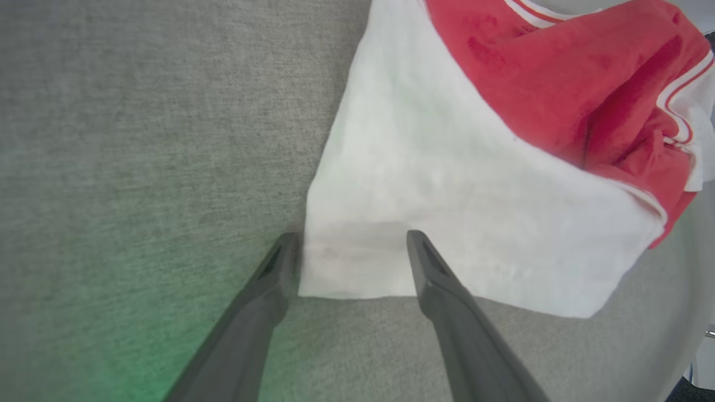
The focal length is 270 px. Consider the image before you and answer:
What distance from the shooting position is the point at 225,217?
0.099 meters

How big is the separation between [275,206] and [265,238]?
0.012 meters

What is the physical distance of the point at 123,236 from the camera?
0.287 feet

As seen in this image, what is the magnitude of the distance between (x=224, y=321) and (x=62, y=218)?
0.066 metres

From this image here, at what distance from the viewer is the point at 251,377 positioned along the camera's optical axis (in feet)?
0.203

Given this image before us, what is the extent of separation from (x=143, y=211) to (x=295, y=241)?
0.051 m

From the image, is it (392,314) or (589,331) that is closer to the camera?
(392,314)

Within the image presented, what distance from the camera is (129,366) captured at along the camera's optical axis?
0.278 feet

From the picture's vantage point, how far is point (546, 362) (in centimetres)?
15.9

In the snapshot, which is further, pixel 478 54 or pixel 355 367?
pixel 478 54

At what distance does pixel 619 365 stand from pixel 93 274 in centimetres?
32.7

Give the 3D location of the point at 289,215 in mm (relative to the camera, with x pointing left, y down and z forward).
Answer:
(26, 9, 108)

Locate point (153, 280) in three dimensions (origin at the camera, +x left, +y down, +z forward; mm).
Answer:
(67, 30, 90)

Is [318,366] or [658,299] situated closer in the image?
[318,366]

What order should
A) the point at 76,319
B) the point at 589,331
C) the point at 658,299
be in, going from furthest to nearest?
the point at 658,299 > the point at 589,331 > the point at 76,319

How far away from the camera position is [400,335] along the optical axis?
12.1 centimetres

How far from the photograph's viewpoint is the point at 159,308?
0.089 metres

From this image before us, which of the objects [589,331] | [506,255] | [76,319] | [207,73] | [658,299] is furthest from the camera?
[658,299]

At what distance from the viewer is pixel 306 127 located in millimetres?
115

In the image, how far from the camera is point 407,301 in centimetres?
12.4

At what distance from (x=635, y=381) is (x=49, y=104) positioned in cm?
40.6

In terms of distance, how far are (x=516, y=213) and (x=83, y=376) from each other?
0.180 meters

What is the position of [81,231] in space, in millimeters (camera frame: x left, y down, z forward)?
(87, 13, 84)
